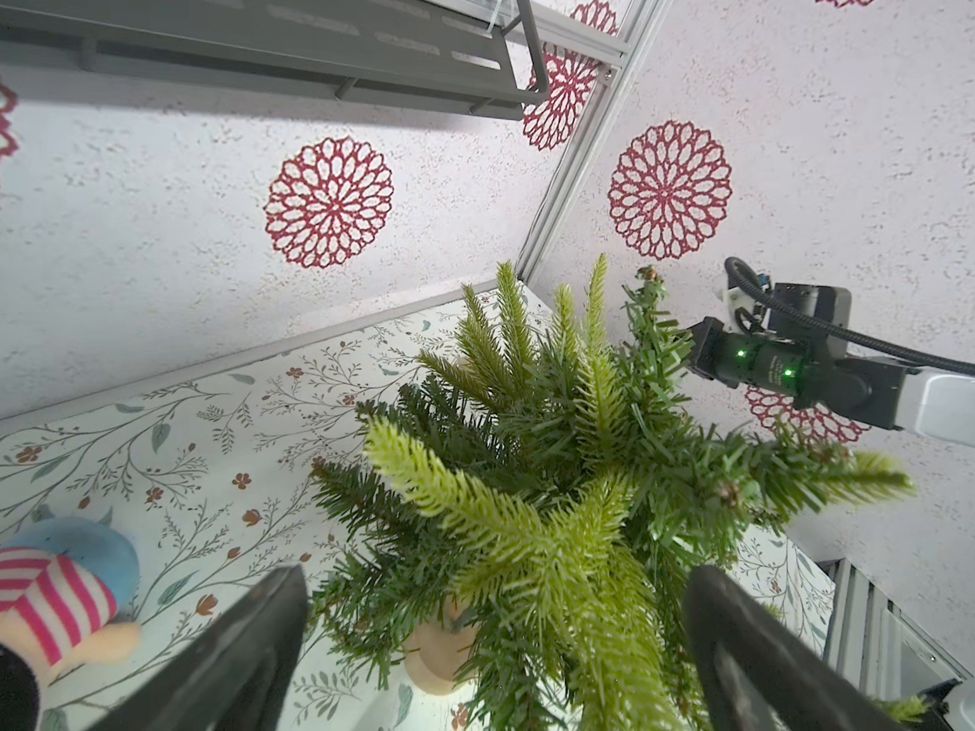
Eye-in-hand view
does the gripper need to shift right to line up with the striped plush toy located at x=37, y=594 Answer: nope
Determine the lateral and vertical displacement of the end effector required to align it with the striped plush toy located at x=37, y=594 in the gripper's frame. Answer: left 0.302 m, down 0.170 m
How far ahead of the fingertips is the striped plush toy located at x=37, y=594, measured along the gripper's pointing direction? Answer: ~0.114 m
